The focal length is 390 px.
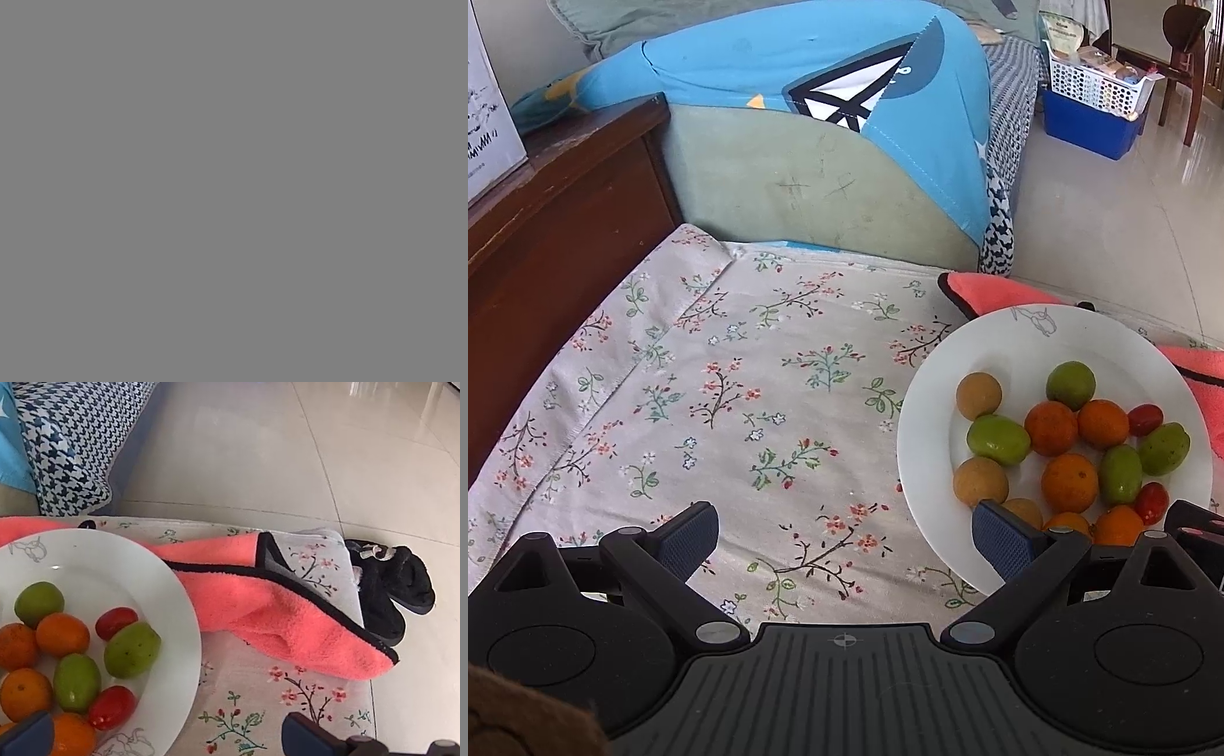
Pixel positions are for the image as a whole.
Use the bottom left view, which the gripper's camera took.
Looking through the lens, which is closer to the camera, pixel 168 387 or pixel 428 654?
pixel 428 654

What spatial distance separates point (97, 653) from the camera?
0.749 ft

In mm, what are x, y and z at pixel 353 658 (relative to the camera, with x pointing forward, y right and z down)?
(234, 80, 54)

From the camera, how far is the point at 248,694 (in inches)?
9.37

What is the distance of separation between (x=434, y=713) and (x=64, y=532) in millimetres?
654

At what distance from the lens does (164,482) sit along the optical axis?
94.2 centimetres

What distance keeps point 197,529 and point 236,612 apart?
11.7 cm

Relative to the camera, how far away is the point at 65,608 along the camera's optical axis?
0.248 metres

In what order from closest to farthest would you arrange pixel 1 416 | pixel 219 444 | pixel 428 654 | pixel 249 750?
pixel 249 750 → pixel 1 416 → pixel 428 654 → pixel 219 444

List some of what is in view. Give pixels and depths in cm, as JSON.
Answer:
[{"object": "white plate", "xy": [166, 591], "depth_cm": 24.8}, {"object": "pink towel", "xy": [278, 608], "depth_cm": 24.1}]

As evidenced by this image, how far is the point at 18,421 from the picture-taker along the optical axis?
327 millimetres

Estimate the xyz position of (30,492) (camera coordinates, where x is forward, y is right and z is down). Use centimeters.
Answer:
(37.1, -20.8, -8.8)

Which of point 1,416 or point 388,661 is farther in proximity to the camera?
point 1,416

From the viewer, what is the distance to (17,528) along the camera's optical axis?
0.944ft

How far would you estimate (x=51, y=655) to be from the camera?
210 mm

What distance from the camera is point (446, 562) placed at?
87.6cm

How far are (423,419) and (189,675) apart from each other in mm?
1805

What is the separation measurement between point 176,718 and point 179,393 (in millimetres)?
1395
